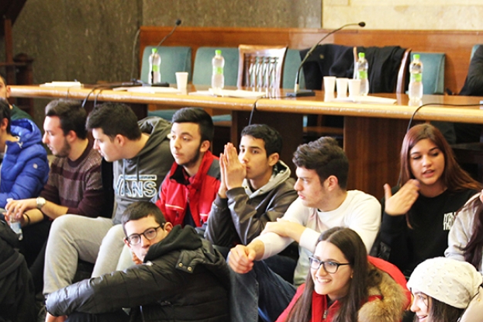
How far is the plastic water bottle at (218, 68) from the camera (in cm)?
540.2
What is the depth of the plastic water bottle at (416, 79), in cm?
479.3
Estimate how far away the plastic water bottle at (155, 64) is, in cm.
618.4
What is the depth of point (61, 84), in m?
5.89
